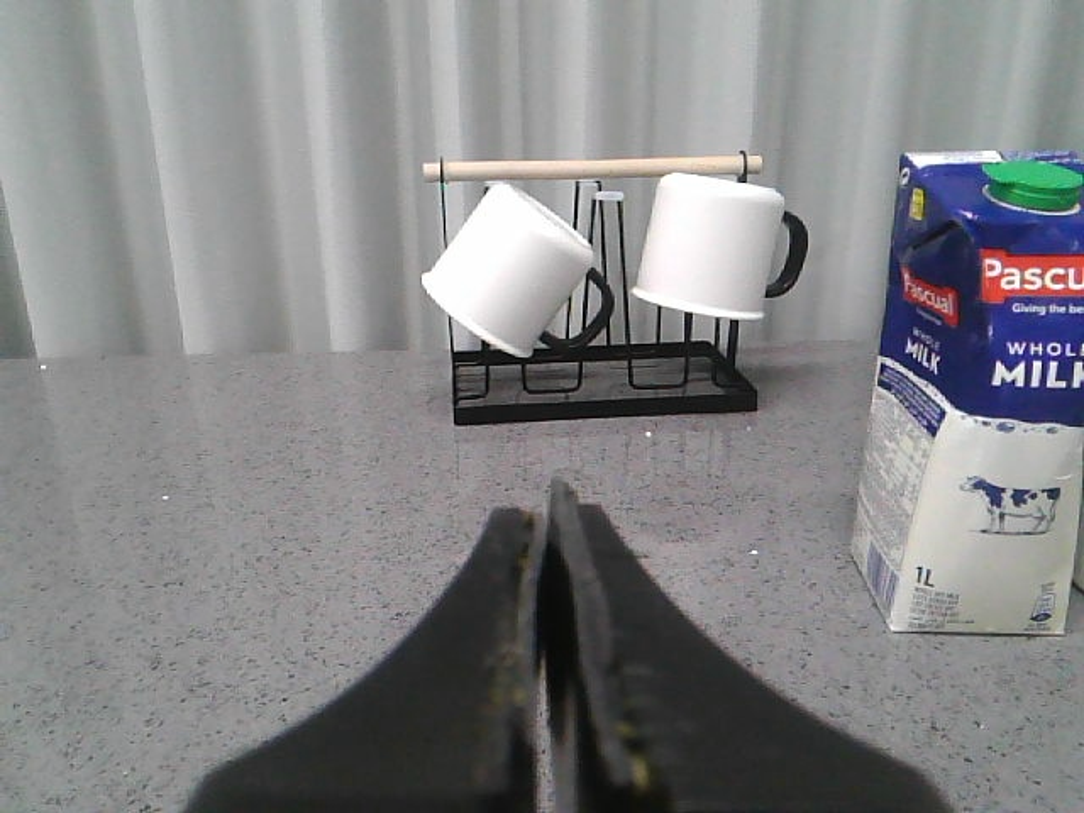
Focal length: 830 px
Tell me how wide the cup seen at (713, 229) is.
8.7 cm
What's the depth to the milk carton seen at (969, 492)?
34.0 cm
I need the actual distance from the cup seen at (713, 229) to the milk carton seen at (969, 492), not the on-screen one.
25.5 cm
